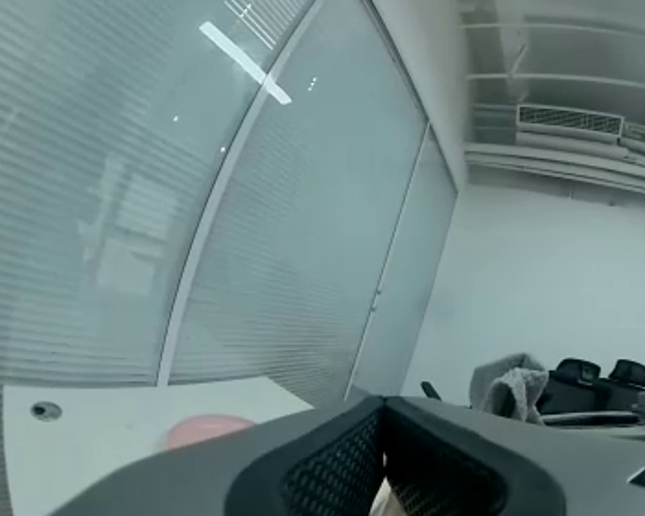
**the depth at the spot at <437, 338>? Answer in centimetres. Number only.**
230.5

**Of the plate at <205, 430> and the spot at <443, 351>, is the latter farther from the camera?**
Yep.

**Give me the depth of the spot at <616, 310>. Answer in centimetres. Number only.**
158.3

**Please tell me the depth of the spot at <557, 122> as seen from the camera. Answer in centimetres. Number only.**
162.2

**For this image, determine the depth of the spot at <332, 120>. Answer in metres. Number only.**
1.021

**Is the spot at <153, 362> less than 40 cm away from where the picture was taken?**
Nope.

